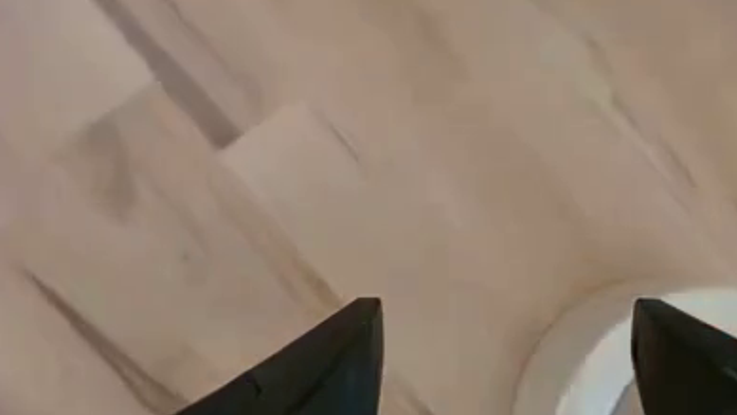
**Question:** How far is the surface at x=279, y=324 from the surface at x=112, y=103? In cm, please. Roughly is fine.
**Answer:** Approx. 9 cm

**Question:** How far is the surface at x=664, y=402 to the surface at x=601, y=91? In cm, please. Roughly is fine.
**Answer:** Approx. 16 cm

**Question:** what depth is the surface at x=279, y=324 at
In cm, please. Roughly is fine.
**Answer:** Approx. 21 cm

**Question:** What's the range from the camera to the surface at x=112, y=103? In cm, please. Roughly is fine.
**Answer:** Approx. 21 cm

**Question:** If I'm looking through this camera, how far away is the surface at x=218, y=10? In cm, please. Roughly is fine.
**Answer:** Approx. 21 cm

